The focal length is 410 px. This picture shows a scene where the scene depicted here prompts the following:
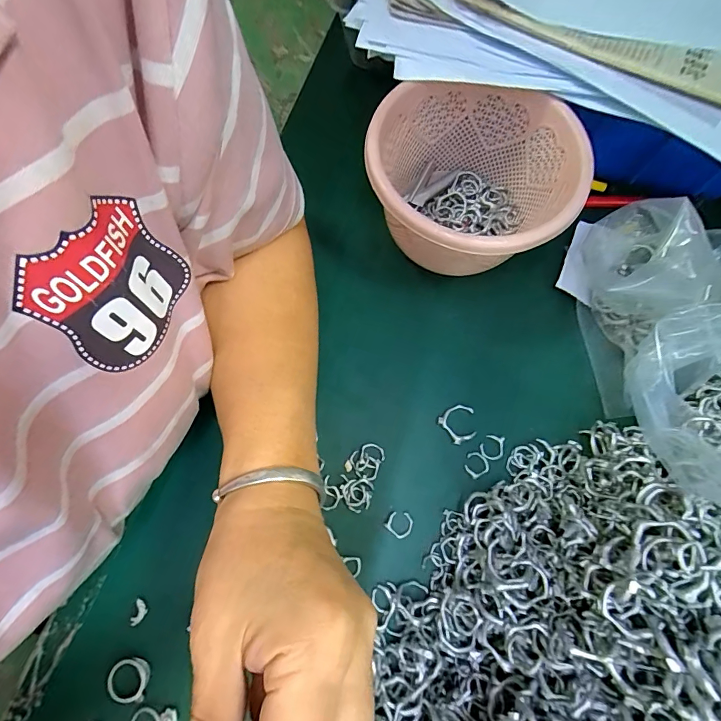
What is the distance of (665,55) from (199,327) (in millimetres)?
340

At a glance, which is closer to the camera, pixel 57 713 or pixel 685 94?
pixel 57 713

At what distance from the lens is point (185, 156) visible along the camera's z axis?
14.8 centimetres

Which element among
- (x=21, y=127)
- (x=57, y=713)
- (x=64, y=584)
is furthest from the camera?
(x=57, y=713)

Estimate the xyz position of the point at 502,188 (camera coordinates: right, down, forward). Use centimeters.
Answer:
(12.0, -14.5, 34.8)

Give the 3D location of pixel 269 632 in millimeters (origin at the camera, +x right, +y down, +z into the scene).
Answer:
(-31, 93, 141)

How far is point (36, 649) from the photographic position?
0.251 m

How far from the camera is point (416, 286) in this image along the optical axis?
351 mm

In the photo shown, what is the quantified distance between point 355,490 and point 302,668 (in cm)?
15.4

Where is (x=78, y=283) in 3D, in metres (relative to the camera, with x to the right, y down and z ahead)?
(-0.096, -0.026, 0.140)

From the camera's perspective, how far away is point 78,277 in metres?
0.139

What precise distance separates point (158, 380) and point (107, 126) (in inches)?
4.13

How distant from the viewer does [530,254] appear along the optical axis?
13.81 inches

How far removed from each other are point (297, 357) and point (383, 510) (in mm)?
129

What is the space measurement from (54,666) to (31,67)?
313 millimetres

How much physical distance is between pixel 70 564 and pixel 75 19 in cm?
21.8

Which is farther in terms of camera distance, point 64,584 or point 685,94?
point 685,94

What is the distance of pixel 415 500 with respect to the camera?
0.289m

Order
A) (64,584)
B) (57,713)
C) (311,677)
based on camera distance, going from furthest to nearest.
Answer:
(57,713), (64,584), (311,677)

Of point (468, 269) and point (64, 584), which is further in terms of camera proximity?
point (468, 269)

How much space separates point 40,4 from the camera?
10.3 centimetres

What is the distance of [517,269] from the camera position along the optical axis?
0.354 metres

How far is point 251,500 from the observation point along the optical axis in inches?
6.92
